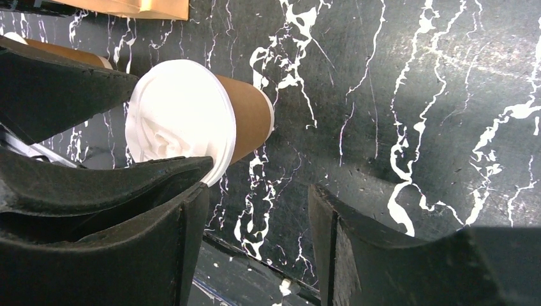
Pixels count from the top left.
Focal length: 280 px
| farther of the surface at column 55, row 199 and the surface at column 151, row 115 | surface at column 151, row 115 |
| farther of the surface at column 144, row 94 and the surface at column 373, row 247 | surface at column 144, row 94 |
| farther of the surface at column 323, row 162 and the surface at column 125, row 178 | surface at column 323, row 162 |
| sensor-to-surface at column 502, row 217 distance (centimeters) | 18.6 |
